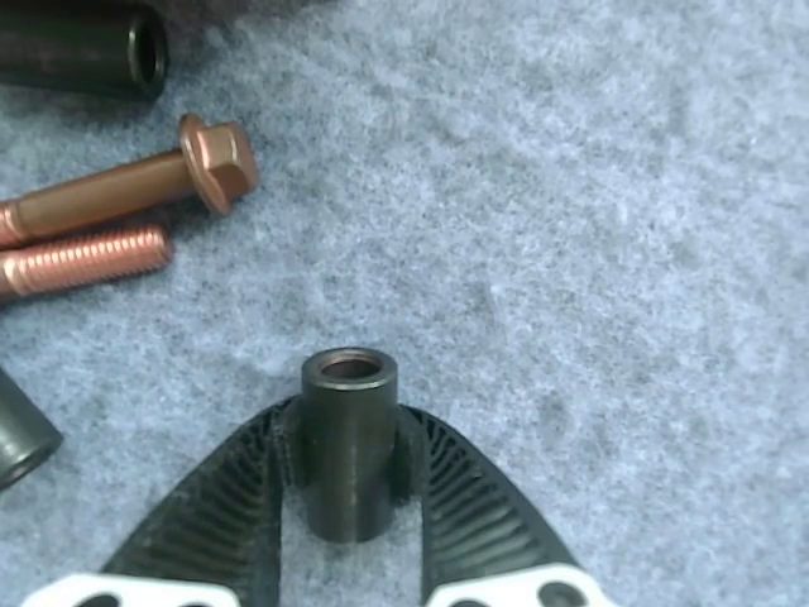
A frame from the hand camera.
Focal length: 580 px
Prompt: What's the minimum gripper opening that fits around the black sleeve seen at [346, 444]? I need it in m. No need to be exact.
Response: Close to 0.02 m.

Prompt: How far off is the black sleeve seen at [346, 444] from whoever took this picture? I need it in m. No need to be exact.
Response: I'd say 0.11 m.

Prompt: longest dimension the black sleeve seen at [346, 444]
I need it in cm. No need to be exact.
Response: around 4 cm

